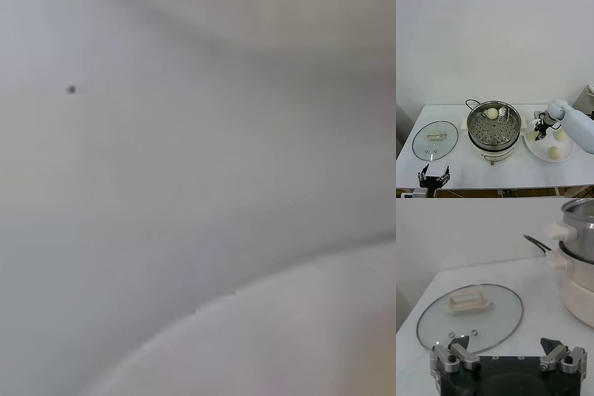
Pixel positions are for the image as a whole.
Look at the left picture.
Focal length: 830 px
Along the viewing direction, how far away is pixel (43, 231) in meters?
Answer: 0.272
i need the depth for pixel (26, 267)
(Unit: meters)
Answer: 0.271
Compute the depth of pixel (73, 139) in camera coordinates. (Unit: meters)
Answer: 0.278
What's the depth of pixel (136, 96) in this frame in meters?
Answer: 0.278
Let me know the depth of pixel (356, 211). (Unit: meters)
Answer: 0.262
